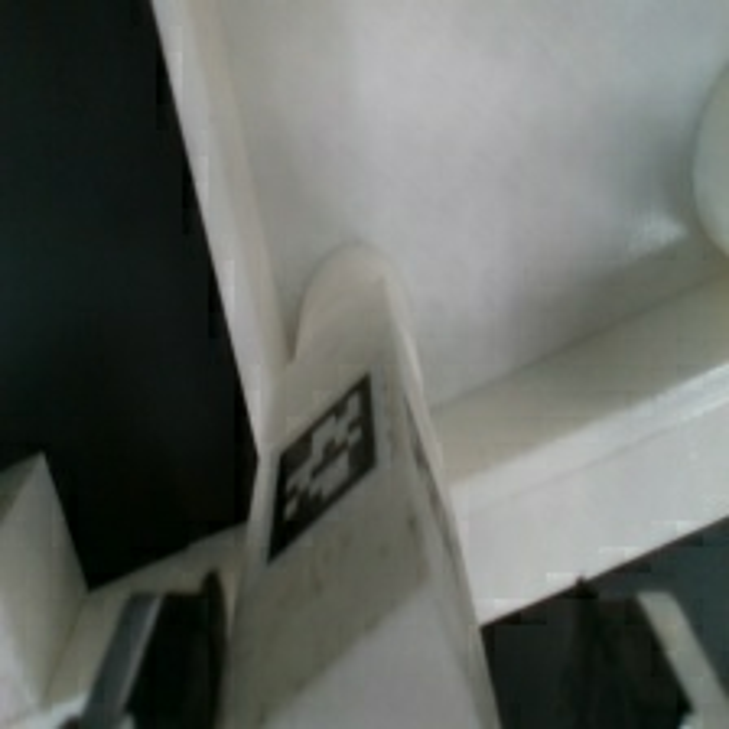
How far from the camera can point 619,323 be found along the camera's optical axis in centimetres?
15.2

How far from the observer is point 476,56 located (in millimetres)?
134

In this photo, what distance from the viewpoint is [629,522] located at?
136 mm

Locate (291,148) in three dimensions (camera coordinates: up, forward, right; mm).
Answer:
(31, 136, -21)

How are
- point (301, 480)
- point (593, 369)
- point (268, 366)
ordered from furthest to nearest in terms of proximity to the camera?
point (593, 369) > point (268, 366) > point (301, 480)

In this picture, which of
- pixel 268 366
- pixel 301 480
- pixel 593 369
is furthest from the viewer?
pixel 593 369

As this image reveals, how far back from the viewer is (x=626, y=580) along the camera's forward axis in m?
0.169

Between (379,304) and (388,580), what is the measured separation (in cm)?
5.8

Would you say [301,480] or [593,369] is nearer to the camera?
[301,480]

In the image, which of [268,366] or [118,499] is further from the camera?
[118,499]

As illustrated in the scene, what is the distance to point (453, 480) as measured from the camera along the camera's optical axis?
13.3 cm

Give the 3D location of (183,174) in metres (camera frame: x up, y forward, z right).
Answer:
(0.028, 0.137, -0.050)

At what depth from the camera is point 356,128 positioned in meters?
0.136

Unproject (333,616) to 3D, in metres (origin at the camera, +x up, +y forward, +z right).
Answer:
(-0.018, 0.065, -0.005)

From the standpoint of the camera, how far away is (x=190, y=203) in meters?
0.139

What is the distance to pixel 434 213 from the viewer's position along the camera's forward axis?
0.142 metres

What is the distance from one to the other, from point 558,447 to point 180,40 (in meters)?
0.103

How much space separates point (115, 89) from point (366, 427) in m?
0.090

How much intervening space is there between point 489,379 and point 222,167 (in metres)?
0.084

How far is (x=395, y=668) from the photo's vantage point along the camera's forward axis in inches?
2.39

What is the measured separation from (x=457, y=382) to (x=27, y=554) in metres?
0.123

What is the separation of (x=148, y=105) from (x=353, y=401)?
78mm

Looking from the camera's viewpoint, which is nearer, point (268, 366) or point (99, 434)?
point (268, 366)
